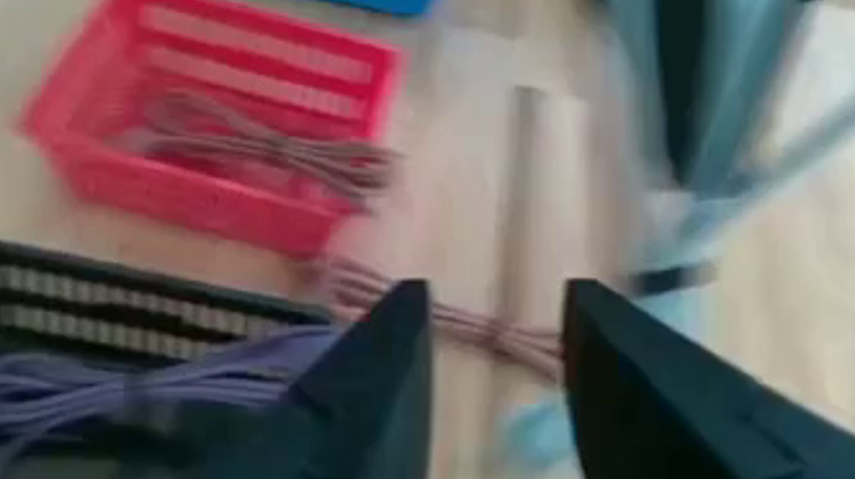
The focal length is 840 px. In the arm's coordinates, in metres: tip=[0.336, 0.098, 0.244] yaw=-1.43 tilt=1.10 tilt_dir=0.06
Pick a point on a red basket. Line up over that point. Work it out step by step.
Red basket: pixel (168, 39)
Where the gripper would land: below the picture
Offset right in the picture: about -0.118 m
Offset up in the picture: about 0.288 m
Picture right, in the arm's axes = (cos(yaw), sin(yaw)) = (cos(-1.43), sin(-1.43)) = (0.140, -0.990)
Picture up, in the arm's axes = (-sin(yaw), cos(yaw)) = (0.990, 0.140)
Move = offset right * picture right + offset up * picture up = -0.118 * (0.140, -0.990) + 0.288 * (0.990, 0.140) = (0.269, 0.157) m
Target = tip + move = (0.336, 0.098) + (0.269, 0.157) = (0.605, 0.255) m
Length of the move = sqrt(0.269^2 + 0.157^2) = 0.311 m
Lined up already (within 0.02 m)? 0.311 >= 0.02, so no
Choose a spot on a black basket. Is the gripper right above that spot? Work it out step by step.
Black basket: pixel (14, 297)
Where the gripper would land: below the picture
Offset right in the picture: about -0.146 m
Offset up in the picture: about 0.126 m
Picture right, in the arm's axes = (cos(yaw), sin(yaw)) = (cos(-1.43), sin(-1.43)) = (0.140, -0.990)
Picture up, in the arm's axes = (-sin(yaw), cos(yaw)) = (0.990, 0.140)
Move = offset right * picture right + offset up * picture up = -0.146 * (0.140, -0.990) + 0.126 * (0.990, 0.140) = (0.104, 0.162) m
Target = tip + move = (0.336, 0.098) + (0.104, 0.162) = (0.440, 0.260) m
Length of the move = sqrt(0.104^2 + 0.162^2) = 0.193 m
Lined up (within 0.02 m)? 0.193 >= 0.02, so no
